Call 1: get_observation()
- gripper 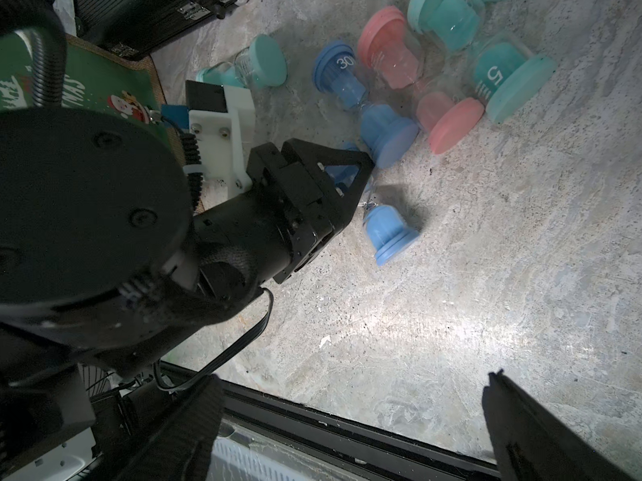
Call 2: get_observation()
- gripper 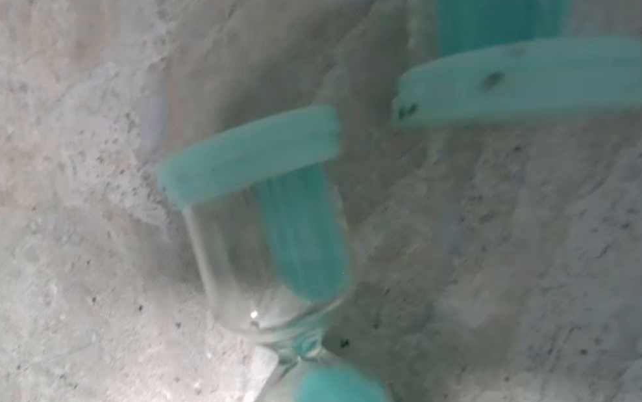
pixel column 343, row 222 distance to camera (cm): 12.5
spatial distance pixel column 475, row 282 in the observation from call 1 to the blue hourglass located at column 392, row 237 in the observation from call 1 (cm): 8.0
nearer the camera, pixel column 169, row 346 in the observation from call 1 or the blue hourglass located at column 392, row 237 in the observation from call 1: pixel column 169, row 346 in the observation from call 1
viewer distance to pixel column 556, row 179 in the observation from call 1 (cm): 17.9
